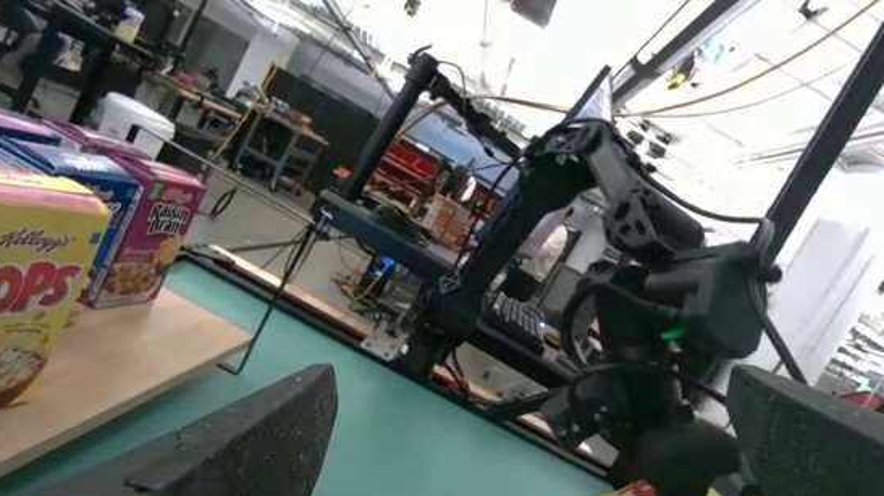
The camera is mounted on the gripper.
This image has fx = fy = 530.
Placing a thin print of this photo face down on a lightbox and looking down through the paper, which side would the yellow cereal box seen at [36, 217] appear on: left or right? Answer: Right
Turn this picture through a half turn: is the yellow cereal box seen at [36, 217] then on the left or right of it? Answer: Right
